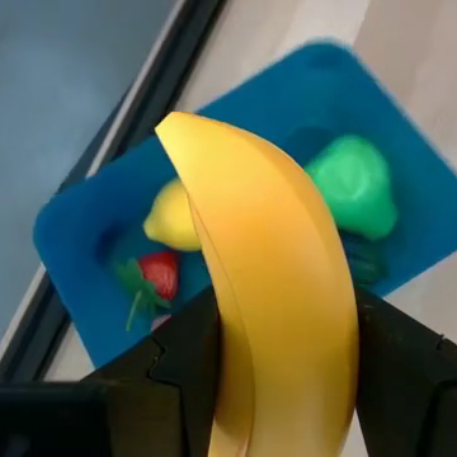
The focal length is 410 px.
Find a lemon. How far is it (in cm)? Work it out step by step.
Location: (168, 224)
Edge pixels: (160, 192), (175, 249)
Apparent size = √((175 − 160)² + (249 − 192)²) = 59 px
True size ≈ 3.3 cm
Distance = focal length × true size / apparent size = 410 × 3.3 / 59 = 22.9 cm
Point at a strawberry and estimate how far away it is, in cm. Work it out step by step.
Location: (147, 274)
Edge pixels: (145, 256), (155, 312)
Apparent size = √((155 − 145)² + (312 − 256)²) = 57 px
True size ≈ 3.2 cm
Distance = focal length × true size / apparent size = 410 × 3.2 / 57 = 23.0 cm
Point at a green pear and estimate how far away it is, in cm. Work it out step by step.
Location: (348, 170)
Edge pixels: (332, 142), (386, 235)
Apparent size = √((386 − 332)² + (235 − 142)²) = 108 px
True size ≈ 6.0 cm
Distance = focal length × true size / apparent size = 410 × 6.0 / 108 = 22.8 cm
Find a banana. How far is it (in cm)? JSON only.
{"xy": [260, 213], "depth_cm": 8.1}
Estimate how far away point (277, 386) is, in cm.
7.9
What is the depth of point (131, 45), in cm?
129.6
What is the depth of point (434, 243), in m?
0.205
